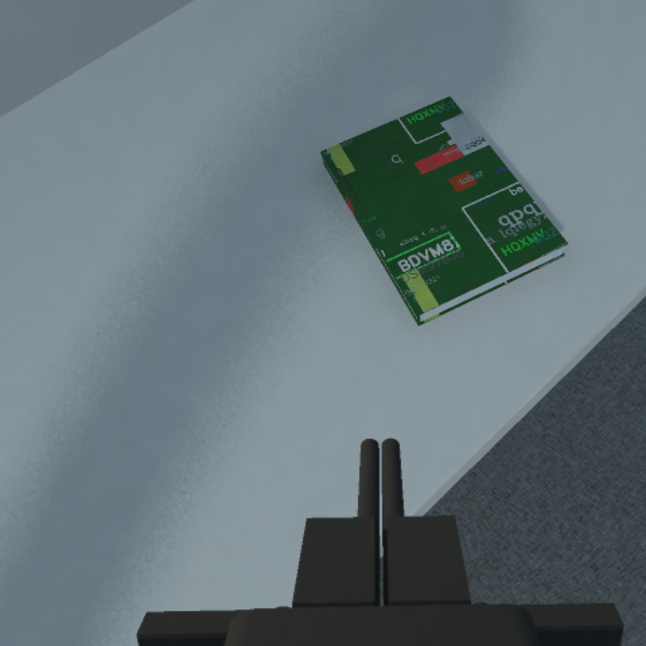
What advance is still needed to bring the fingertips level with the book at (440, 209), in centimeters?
29.8 cm.

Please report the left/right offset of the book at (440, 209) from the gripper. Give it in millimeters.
46 mm to the right.

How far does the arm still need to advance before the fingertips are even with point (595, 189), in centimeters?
31.4 cm.

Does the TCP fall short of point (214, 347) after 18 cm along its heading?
Yes.

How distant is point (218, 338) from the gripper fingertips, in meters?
0.286 m.

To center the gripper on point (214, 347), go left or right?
Left.

